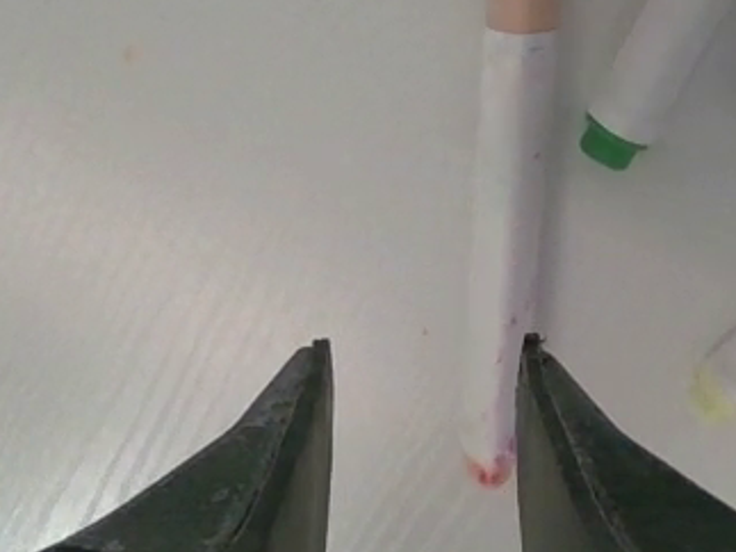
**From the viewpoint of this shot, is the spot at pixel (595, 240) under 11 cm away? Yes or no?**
No

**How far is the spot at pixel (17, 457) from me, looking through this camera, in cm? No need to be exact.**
24 cm

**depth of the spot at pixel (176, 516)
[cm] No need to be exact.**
9 cm

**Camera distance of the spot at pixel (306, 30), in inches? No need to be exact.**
7 in

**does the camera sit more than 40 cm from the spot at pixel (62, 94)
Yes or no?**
No

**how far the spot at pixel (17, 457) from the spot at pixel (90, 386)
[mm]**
29 mm

